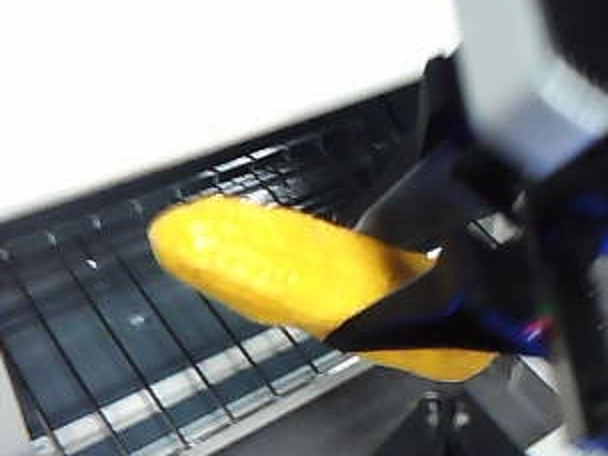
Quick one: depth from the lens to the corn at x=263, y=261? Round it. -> Approximately 11 inches
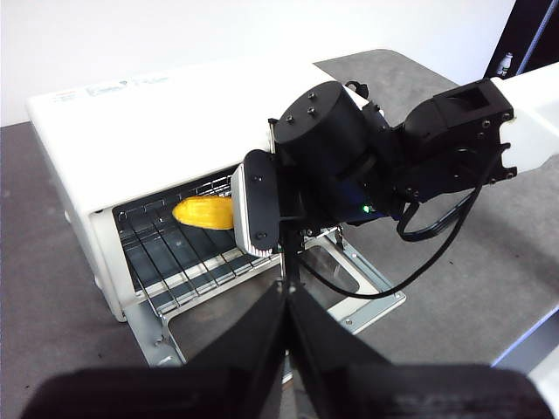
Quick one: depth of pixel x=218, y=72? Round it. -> Approximately 20 inches
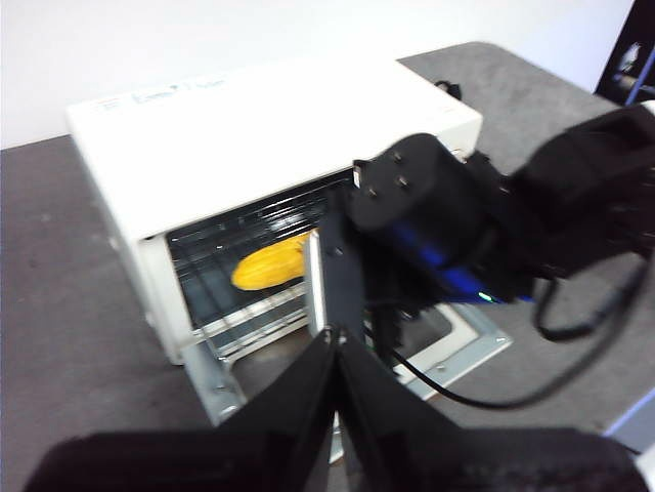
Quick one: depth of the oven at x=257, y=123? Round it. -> Approximately 17 inches
